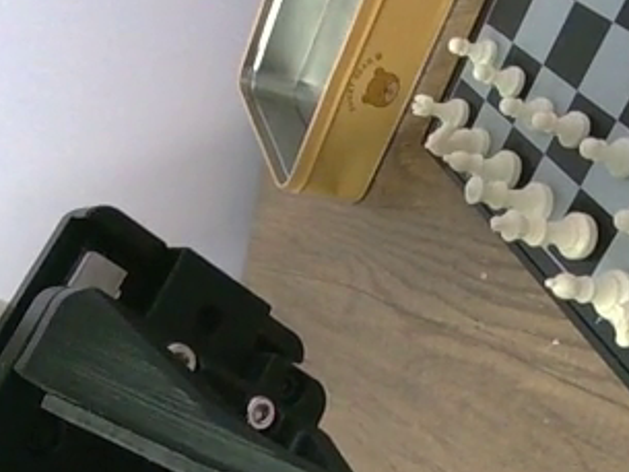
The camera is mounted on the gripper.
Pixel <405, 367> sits 19 in from the camera.
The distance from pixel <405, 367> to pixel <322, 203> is 8 in.
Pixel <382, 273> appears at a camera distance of 21 in.
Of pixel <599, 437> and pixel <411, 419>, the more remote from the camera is pixel <411, 419>.
